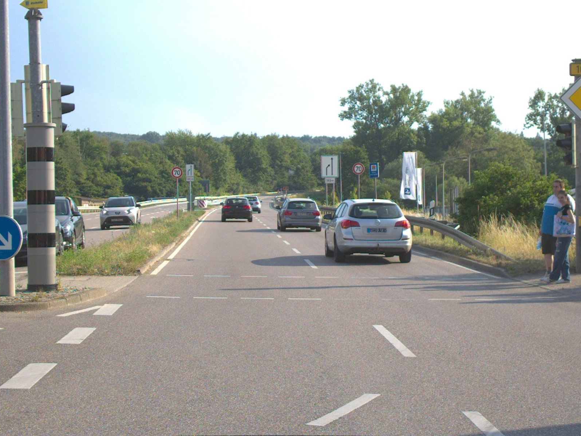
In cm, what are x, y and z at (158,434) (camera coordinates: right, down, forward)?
(-84, 137, 794)

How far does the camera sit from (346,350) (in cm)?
1243

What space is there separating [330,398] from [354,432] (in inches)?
52.9

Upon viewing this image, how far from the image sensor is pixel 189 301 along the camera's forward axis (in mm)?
17789

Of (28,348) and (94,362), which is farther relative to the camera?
(28,348)

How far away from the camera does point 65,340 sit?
42.3 feet

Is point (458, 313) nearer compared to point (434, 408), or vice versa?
point (434, 408)

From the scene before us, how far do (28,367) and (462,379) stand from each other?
381 centimetres

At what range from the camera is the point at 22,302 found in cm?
1602

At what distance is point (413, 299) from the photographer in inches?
726

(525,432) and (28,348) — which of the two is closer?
(525,432)

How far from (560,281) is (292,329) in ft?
30.1

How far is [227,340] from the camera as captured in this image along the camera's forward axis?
43.4 ft

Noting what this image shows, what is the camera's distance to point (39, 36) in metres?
18.7

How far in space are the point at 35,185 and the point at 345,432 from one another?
9.64 meters

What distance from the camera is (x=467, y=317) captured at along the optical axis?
1590 centimetres

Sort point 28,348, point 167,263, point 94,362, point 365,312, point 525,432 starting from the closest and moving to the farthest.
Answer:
1. point 525,432
2. point 94,362
3. point 28,348
4. point 365,312
5. point 167,263

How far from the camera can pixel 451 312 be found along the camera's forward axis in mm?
16439

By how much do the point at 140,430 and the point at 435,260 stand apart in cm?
2211

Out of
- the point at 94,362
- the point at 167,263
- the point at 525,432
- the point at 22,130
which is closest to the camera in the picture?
the point at 525,432

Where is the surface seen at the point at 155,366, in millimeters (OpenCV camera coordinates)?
(-1201, 1312, 11092)

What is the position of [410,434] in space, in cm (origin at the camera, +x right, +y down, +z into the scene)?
(77, 138, 803)

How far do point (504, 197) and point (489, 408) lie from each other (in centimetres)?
3380
